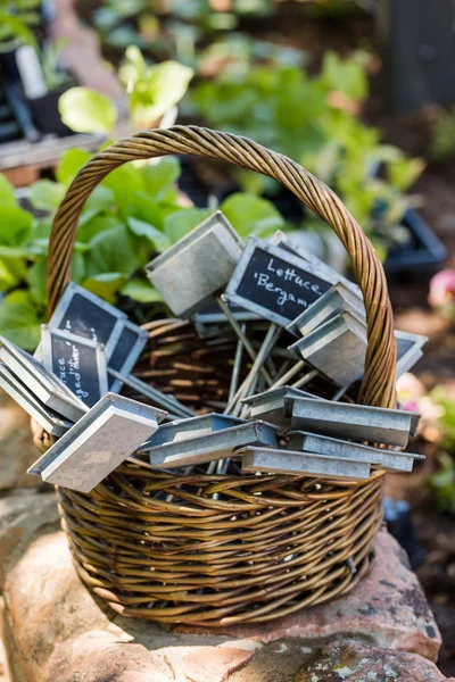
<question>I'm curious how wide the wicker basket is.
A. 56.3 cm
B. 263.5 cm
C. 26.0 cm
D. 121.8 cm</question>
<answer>C</answer>
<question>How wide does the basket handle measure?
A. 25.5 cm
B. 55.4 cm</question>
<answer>A</answer>
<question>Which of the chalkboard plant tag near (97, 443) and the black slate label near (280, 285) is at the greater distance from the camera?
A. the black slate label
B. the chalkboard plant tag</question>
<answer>A</answer>
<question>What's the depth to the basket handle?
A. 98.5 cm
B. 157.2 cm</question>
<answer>A</answer>
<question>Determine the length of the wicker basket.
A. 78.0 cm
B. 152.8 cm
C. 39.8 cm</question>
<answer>C</answer>
